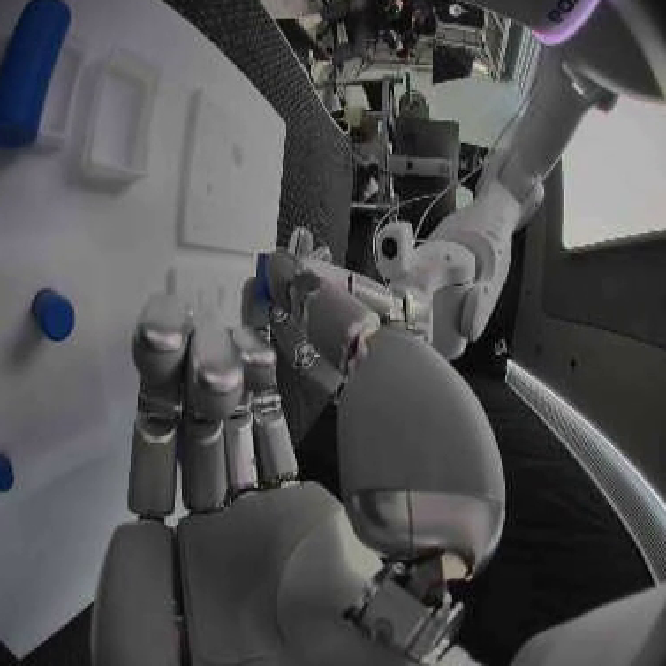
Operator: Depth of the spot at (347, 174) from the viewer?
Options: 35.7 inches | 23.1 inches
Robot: 23.1 inches
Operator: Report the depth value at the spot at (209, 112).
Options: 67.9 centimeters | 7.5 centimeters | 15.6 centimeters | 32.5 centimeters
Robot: 15.6 centimeters
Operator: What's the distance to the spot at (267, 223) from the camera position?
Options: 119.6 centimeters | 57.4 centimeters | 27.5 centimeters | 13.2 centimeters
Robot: 27.5 centimeters
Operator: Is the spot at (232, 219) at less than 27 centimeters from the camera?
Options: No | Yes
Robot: Yes
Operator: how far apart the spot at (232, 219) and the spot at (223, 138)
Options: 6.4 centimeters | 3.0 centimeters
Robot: 6.4 centimeters
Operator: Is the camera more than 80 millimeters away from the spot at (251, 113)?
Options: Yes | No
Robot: Yes
